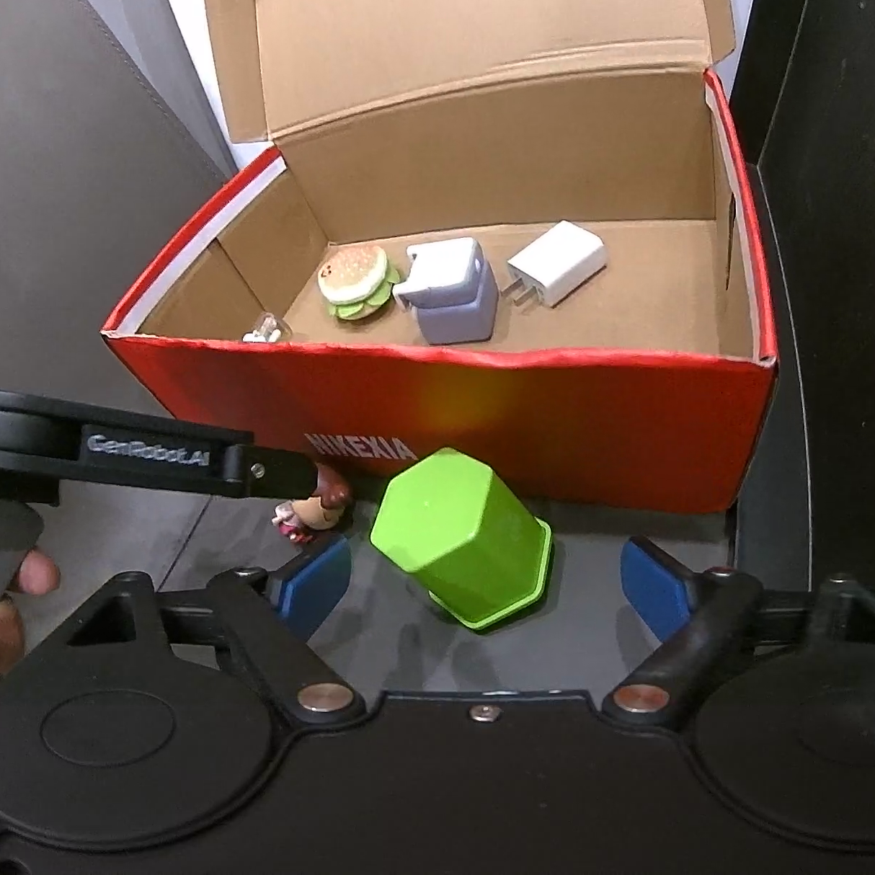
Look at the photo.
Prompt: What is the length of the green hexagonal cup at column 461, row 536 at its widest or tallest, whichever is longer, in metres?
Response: It's 0.068 metres long.

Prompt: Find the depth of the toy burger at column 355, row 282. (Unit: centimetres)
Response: The depth is 30.6 centimetres.

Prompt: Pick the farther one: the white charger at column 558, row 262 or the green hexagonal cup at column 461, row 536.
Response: I think the white charger.

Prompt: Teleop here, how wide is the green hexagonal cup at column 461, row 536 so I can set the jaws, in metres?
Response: About 0.044 metres.

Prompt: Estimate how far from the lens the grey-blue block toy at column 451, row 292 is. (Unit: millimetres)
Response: The grey-blue block toy at column 451, row 292 sits about 260 millimetres away.

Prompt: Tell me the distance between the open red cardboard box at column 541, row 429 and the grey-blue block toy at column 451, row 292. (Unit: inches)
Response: Best guess: 4.6 inches.

